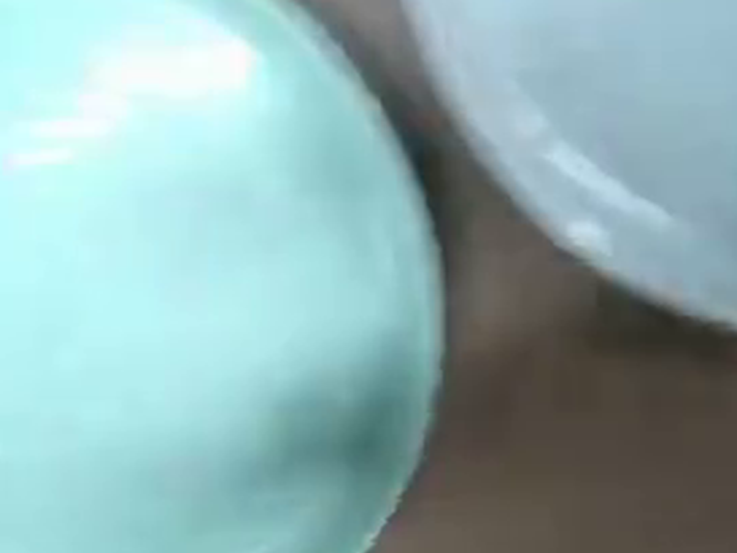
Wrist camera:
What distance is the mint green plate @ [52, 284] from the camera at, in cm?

25.0 centimeters

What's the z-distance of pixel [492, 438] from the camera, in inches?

9.8 inches

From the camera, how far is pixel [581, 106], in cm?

22.7 centimeters

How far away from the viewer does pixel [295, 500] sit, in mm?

249 millimeters

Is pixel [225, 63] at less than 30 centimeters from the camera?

Yep

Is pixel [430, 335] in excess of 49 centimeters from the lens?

Nope

